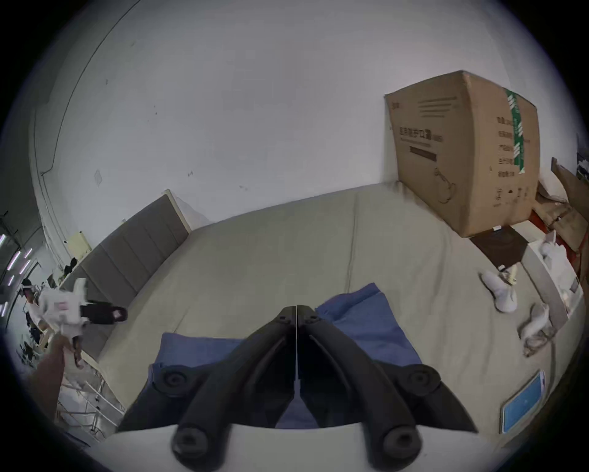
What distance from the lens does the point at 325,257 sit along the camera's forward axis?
52.0 centimetres

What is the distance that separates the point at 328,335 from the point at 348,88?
102.1 cm

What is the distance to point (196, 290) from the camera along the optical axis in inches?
22.43

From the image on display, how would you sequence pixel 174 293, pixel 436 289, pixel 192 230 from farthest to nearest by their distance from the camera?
pixel 192 230 → pixel 174 293 → pixel 436 289

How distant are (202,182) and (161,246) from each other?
20.02 inches

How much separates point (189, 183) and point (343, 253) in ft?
3.599

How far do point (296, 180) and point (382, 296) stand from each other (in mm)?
795

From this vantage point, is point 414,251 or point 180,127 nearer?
point 414,251

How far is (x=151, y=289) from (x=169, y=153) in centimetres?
88.5

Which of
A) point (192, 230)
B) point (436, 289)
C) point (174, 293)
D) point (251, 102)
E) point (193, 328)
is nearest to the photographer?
point (436, 289)

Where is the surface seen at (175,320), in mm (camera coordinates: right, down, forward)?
(-403, 284, 459)

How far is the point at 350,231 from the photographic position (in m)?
0.595

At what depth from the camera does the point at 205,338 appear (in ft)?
1.243

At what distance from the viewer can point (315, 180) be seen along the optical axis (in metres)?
0.959

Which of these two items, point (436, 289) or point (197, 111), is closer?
point (436, 289)

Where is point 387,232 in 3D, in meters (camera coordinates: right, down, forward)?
(0.312, -0.014, 0.529)

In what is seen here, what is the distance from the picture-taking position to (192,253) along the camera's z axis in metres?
0.861

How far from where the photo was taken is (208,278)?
0.611 m

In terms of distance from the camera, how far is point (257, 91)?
70.0 cm

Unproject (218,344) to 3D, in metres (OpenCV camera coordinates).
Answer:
(-0.186, 0.264, 0.346)

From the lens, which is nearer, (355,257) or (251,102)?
(355,257)

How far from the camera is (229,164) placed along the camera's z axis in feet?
3.101

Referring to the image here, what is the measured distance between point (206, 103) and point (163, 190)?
2.419 feet
